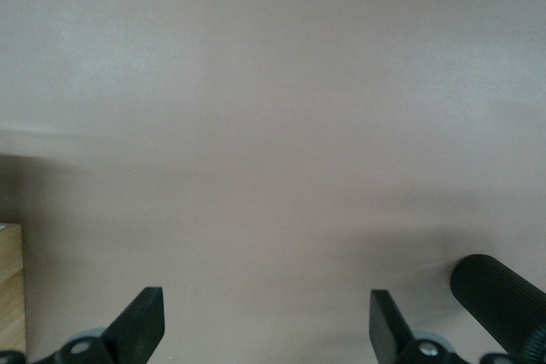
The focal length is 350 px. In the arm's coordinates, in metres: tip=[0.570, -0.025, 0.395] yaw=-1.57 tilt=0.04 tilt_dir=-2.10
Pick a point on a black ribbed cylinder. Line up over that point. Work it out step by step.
Black ribbed cylinder: at (514, 303)
Going straight down, the gripper lands at: (275, 172)
Error right in the image: about 0.308 m
Error up in the image: about -0.158 m
Image right, in the arm's axes = (cos(yaw), sin(yaw)) = (cos(-1.57), sin(-1.57)) = (0.001, -1.000)
Image up, in the arm's axes = (-sin(yaw), cos(yaw)) = (1.000, 0.001)
Move = error right * image right + error up * image up = 0.308 * (0.001, -1.000) + (-0.158) * (1.000, 0.001) = (-0.158, -0.308) m
Goal = tip + move = (0.570, -0.025) + (-0.158, -0.308) = (0.412, -0.333) m
Distance to move = sqrt((-0.158)^2 + (-0.308)^2) = 0.346 m
Lined up to begin with (within 0.02 m)? 0.346 >= 0.02, so no
